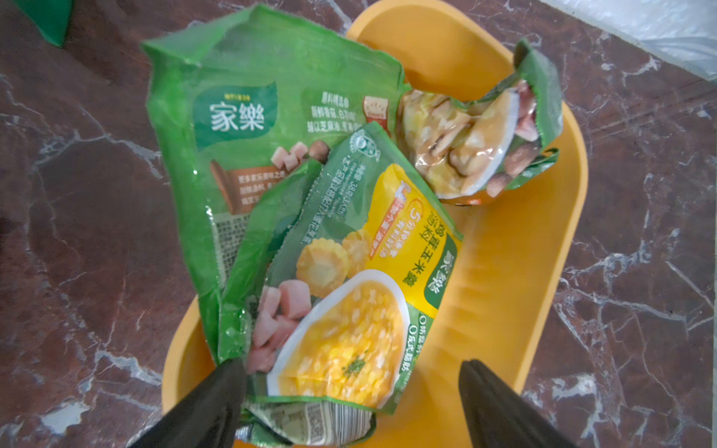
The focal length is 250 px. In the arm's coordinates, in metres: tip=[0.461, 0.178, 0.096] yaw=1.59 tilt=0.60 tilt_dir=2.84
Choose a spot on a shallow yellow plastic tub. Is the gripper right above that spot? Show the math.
Shallow yellow plastic tub: at (519, 232)
Where the gripper would land: (338, 342)
Error right in the picture ≈ 0.127 m
Error up in the picture ≈ 0.056 m
Picture right, in the arm's axes = (cos(yaw), sin(yaw)) = (cos(1.59), sin(1.59)) = (-0.019, 1.000)
Picture up, in the arm's axes = (-sin(yaw), cos(yaw)) = (-1.000, -0.019)
Move = error right * picture right + error up * picture up = 0.127 * (-0.019, 1.000) + 0.056 * (-1.000, -0.019) = (-0.058, 0.126) m
Goal = tip + move = (0.461, 0.178) + (-0.058, 0.126) = (0.403, 0.304) m
Length of the move = sqrt((-0.058)^2 + 0.126^2) = 0.139 m
Lined up (within 0.02 m)? 0.139 >= 0.02, so no
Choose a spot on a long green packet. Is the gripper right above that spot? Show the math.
Long green packet: at (262, 87)
Where the gripper would land: (338, 342)
Error right in the picture ≈ -0.036 m
Error up in the picture ≈ 0.098 m
Picture right, in the arm's axes = (cos(yaw), sin(yaw)) = (cos(1.59), sin(1.59)) = (-0.019, 1.000)
Picture up, in the arm's axes = (-sin(yaw), cos(yaw)) = (-1.000, -0.019)
Move = error right * picture right + error up * picture up = -0.036 * (-0.019, 1.000) + 0.098 * (-1.000, -0.019) = (-0.097, -0.038) m
Goal = tip + move = (0.461, 0.178) + (-0.097, -0.038) = (0.364, 0.140) m
Length of the move = sqrt((-0.097)^2 + (-0.038)^2) = 0.104 m
Lined up (within 0.02 m)? 0.104 >= 0.02, so no
